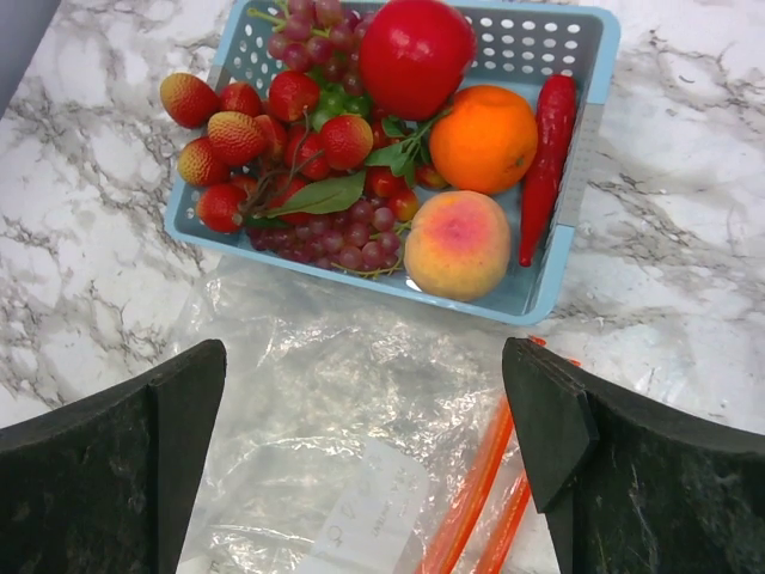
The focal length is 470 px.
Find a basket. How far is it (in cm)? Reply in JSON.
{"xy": [530, 42], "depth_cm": 33.5}
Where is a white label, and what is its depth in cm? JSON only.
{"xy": [365, 532], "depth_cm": 32.8}
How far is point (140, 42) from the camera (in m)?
0.519
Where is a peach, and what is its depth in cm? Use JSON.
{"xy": [458, 242], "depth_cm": 30.8}
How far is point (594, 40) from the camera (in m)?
0.310
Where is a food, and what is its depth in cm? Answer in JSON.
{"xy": [484, 142], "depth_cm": 31.5}
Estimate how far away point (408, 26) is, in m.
0.298
